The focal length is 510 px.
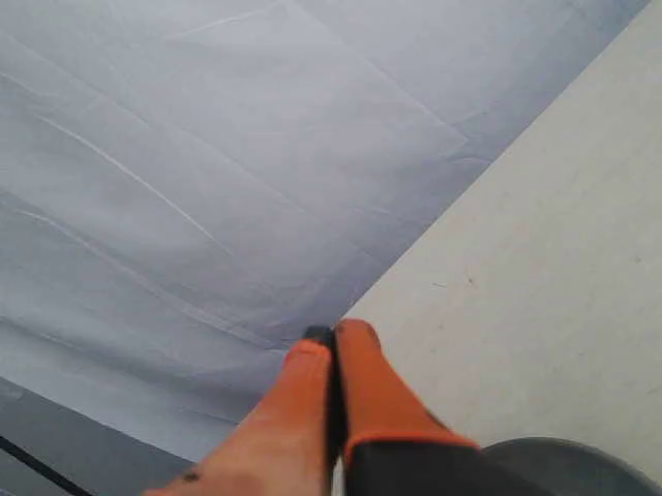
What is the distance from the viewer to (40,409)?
1044mm

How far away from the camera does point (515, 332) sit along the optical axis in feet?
1.464

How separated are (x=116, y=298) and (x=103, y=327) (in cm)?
7.0

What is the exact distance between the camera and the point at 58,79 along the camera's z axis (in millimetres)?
769

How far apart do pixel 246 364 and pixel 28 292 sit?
1.364 feet

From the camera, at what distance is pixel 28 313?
3.085 feet

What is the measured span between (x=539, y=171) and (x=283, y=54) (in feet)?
1.320

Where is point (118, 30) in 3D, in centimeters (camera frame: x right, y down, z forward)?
(-30.4, -28.4, 74.2)

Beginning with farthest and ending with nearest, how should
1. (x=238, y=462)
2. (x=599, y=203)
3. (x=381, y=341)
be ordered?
1. (x=381, y=341)
2. (x=599, y=203)
3. (x=238, y=462)

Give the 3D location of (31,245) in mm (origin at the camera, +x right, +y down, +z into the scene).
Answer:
(-511, 31, 884)

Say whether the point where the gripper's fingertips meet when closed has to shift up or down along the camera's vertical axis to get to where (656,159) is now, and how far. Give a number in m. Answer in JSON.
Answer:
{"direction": "up", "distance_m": 0.091}

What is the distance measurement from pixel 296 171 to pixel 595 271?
0.513 metres

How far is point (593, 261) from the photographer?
421 mm

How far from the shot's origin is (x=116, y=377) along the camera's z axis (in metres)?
1.019

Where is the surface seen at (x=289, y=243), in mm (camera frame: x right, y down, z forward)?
(-70, 28, 890)

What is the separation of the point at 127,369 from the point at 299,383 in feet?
3.391

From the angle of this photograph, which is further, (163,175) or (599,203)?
(163,175)

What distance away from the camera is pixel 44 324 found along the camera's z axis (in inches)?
37.66

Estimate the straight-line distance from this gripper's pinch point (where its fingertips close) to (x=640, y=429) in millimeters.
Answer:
273

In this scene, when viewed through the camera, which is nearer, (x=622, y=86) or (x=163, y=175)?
(x=622, y=86)

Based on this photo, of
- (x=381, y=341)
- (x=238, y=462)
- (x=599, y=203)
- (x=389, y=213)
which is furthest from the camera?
(x=389, y=213)

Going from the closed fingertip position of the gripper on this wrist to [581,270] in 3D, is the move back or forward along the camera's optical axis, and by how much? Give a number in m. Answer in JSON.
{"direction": "forward", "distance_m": 0.306}

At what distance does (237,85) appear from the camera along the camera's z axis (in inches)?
30.53

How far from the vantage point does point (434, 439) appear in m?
0.071

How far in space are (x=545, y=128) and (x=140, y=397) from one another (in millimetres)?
889

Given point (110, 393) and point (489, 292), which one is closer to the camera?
point (489, 292)

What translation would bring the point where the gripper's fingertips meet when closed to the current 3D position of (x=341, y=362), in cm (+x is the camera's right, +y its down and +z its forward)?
(0.1, -0.8, -2.2)
